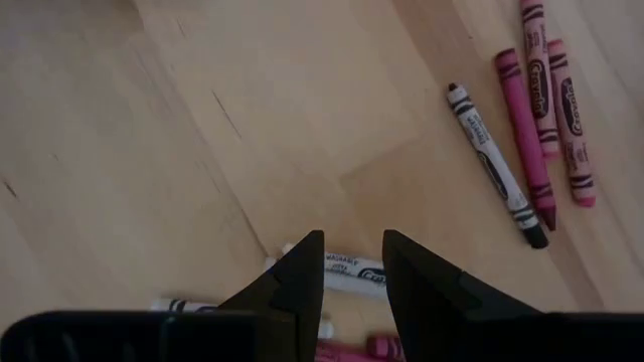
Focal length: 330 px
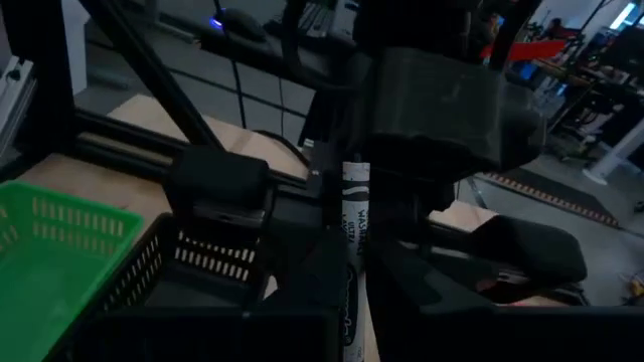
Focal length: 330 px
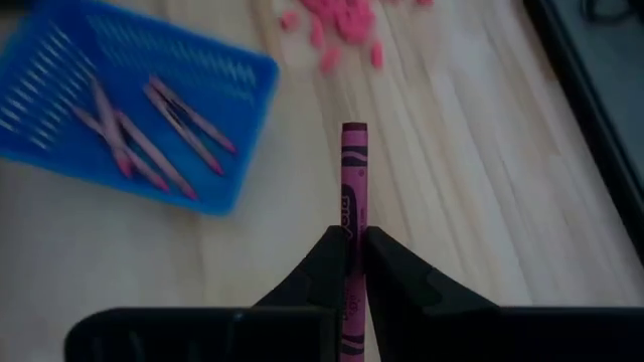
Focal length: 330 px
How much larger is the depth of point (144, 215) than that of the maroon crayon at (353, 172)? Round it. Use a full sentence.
Point (144, 215) sits deeper in the scene than the maroon crayon at (353, 172), by 13 cm.

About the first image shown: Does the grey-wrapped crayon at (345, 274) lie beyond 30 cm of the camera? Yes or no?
no

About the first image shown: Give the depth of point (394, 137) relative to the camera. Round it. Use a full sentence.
Point (394, 137) is at a depth of 16 cm.

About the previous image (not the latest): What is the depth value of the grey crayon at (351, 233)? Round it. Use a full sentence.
From the lens, the grey crayon at (351, 233) is about 10 cm away.

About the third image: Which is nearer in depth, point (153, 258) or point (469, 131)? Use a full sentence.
Of point (153, 258) and point (469, 131), the shallower in depth is point (153, 258).

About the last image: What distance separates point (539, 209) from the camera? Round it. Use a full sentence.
The image puts point (539, 209) at a depth of 30 cm.

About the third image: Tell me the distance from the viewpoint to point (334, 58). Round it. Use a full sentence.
Relative to the camera, point (334, 58) sits at a depth of 30 cm.

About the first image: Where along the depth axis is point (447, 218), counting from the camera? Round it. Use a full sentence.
Looking through the camera, point (447, 218) is about 16 cm away.

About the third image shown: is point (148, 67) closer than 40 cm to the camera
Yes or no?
yes

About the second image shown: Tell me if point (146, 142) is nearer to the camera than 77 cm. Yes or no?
yes

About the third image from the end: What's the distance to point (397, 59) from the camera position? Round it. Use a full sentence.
The estimated depth of point (397, 59) from the camera is 16 cm.

